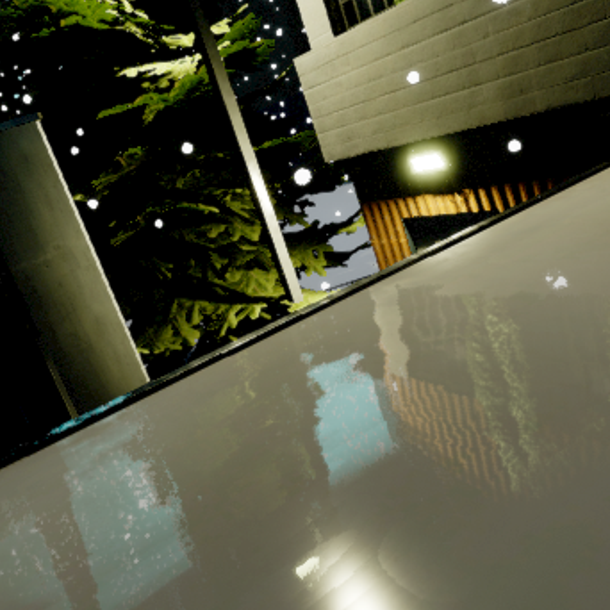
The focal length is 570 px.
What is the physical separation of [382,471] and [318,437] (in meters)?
0.22

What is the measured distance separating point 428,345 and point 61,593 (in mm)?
1113

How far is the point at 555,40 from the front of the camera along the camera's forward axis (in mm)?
5390

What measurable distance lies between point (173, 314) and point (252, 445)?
7506 millimetres

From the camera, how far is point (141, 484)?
1317mm

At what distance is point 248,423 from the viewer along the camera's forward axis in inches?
58.4

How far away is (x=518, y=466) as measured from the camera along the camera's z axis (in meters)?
1.08

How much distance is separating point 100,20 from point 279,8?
2397cm

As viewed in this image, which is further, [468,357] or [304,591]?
[468,357]

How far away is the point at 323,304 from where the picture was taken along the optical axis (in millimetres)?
2257

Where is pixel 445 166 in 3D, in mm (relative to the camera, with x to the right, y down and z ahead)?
(1603, -1643, 6985)

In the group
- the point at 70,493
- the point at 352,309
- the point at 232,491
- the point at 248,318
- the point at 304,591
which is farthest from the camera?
the point at 248,318

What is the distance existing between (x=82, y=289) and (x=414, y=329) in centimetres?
531

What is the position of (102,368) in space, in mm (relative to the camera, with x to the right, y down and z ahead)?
(-2405, 747, 6480)

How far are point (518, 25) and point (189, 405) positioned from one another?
5.37 meters

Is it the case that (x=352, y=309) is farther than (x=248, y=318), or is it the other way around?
(x=248, y=318)

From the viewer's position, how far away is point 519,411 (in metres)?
1.25

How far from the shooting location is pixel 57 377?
6.19 m

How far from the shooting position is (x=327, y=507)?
1084 millimetres

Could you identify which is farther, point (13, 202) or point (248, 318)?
point (248, 318)

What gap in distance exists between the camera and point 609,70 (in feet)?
17.1

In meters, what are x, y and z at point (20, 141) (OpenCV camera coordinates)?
(-3.08, -1.76, 5.75)

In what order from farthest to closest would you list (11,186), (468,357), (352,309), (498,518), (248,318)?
(248,318)
(11,186)
(352,309)
(468,357)
(498,518)
